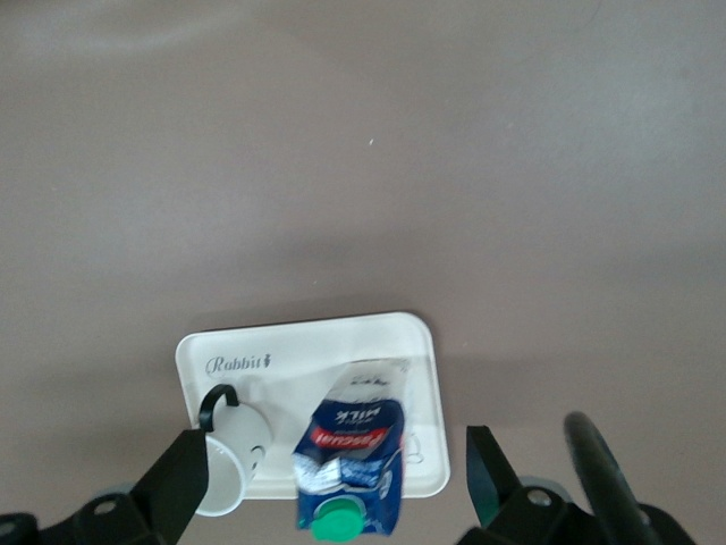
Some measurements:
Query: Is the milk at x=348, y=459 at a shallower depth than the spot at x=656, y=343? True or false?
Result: True.
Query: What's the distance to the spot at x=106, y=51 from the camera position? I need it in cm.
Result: Maybe 48 cm.
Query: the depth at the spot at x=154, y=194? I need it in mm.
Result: I'd say 502 mm.
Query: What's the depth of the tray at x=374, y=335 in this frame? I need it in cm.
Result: Somewhere near 48 cm.
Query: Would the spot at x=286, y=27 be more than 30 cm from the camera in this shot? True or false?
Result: True.
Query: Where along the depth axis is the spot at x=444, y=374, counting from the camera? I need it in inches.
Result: Maybe 19 in.
